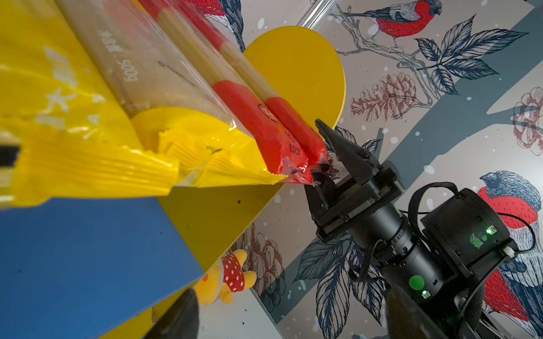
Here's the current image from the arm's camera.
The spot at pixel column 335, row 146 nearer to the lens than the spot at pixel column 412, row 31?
Yes
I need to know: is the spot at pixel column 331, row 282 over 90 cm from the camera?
No
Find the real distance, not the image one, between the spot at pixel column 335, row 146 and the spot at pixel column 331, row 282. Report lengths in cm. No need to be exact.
56 cm
